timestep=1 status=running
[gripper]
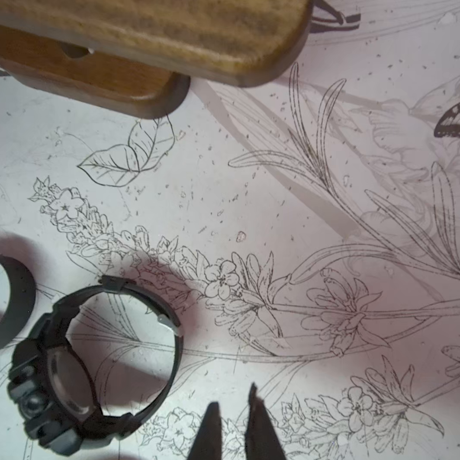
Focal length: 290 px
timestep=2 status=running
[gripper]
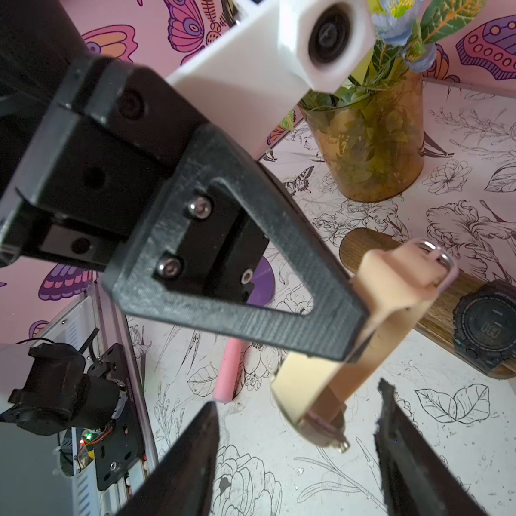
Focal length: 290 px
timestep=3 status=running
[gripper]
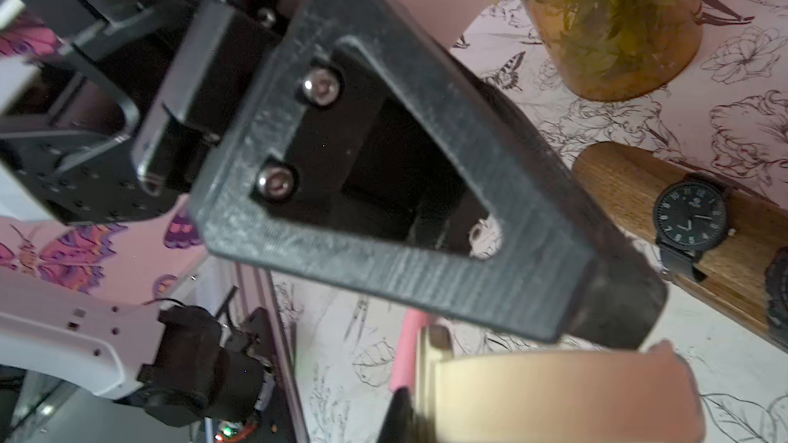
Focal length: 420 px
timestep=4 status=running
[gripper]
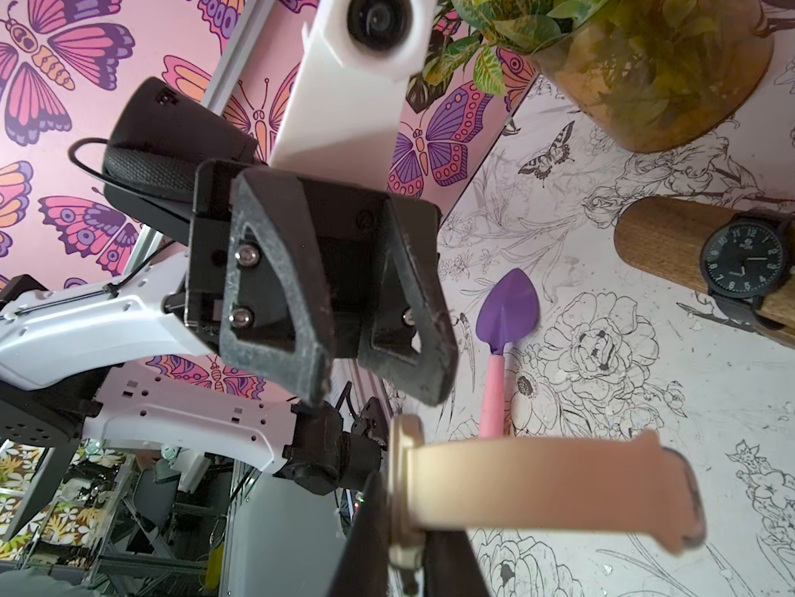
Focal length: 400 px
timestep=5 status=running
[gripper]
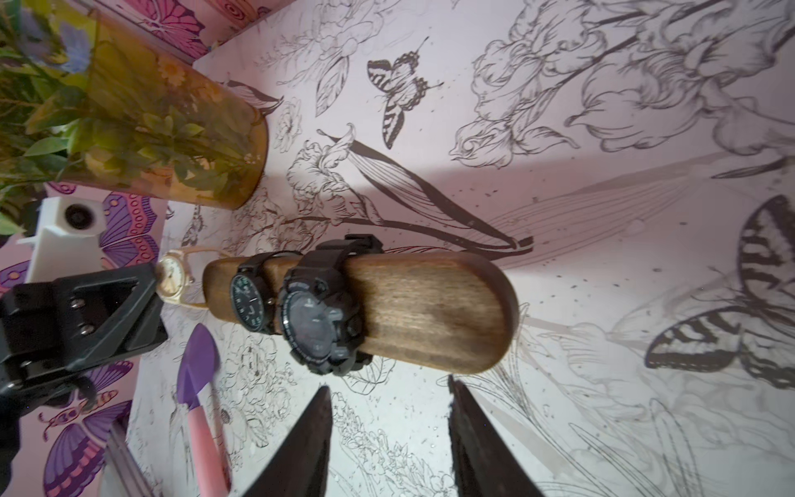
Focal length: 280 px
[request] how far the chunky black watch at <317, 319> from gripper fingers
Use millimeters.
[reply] 60 mm
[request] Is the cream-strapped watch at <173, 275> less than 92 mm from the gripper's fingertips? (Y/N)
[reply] N
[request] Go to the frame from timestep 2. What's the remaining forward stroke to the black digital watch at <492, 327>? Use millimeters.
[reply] 111 mm
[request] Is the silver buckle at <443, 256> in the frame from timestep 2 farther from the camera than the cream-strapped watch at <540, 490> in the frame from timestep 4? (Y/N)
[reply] Y
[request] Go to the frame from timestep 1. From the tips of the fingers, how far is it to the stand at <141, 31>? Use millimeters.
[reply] 131 mm
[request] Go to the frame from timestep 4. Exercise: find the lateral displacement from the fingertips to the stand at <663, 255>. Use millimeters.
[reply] right 170 mm
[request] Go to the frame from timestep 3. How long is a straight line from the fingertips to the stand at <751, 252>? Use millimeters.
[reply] 222 mm
